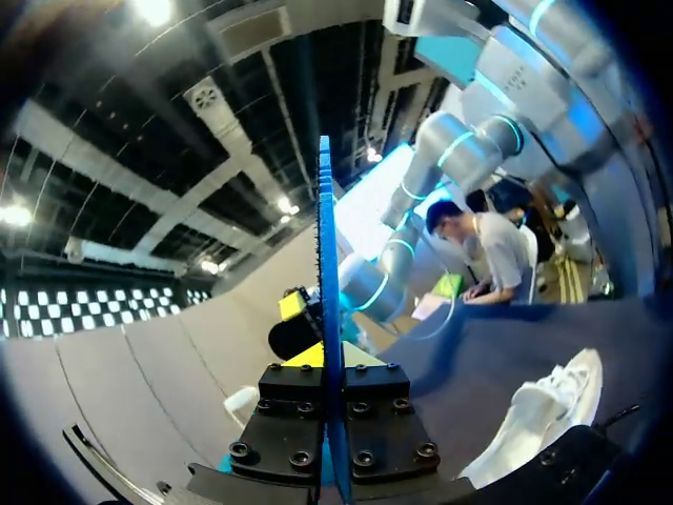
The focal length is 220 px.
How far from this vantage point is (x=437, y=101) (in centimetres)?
514.8

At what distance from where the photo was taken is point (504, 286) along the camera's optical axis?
2.733 feet

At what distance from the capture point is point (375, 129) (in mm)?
5775

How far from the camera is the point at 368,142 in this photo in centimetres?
626.9

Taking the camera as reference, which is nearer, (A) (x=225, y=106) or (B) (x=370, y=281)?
(B) (x=370, y=281)

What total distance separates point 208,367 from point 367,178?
100.88 inches

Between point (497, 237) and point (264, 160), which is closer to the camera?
point (497, 237)

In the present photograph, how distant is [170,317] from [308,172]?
5496mm

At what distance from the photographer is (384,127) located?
5823 millimetres

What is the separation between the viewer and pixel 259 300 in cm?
255.9

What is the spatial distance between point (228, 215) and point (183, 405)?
5400 millimetres

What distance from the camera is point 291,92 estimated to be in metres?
3.821

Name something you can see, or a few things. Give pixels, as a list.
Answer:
- insole (327, 315)
- shoe (547, 405)

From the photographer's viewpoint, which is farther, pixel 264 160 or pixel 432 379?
pixel 264 160

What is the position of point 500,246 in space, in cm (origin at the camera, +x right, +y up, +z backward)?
(75.5, 5.0, -81.1)

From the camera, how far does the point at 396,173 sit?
180.2 cm

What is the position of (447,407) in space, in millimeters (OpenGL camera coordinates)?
(257, -342, -374)

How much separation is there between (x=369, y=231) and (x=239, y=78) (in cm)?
401.8
